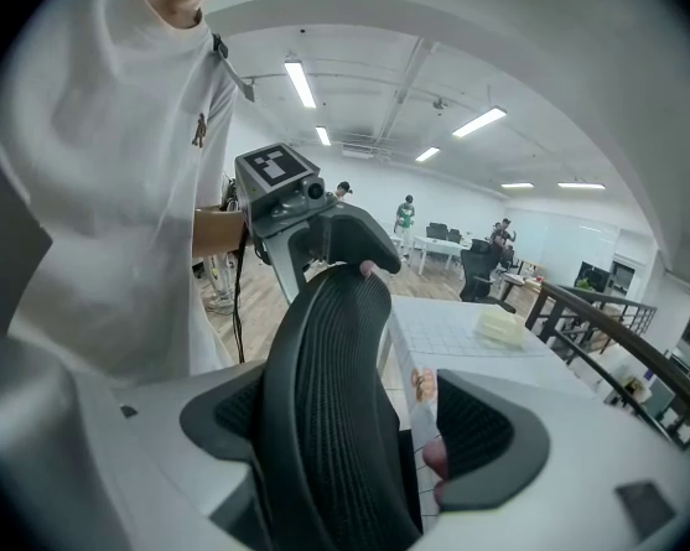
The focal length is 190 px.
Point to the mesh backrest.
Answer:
(326,409)

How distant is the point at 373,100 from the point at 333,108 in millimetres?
889

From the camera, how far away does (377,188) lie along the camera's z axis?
200.05 inches

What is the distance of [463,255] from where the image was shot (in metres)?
1.913

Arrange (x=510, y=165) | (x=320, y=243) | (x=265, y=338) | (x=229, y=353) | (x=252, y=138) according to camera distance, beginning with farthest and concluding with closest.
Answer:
1. (x=510, y=165)
2. (x=252, y=138)
3. (x=265, y=338)
4. (x=229, y=353)
5. (x=320, y=243)

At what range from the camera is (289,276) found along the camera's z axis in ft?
0.530

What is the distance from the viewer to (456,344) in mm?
641

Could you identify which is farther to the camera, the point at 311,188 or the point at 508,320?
the point at 508,320

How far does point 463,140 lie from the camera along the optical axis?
354.9 cm

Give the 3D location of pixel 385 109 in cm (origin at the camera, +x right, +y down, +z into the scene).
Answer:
(79.0, -339.1, 303.0)

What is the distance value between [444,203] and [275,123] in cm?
500.5

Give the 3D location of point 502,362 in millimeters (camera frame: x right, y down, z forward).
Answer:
(597, 336, 546)

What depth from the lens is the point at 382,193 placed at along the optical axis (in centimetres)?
510.6

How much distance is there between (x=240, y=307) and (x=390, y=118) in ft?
14.526

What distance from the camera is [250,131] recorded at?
3.143 m

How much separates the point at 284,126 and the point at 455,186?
16.364 feet

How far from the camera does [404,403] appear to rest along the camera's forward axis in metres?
1.116
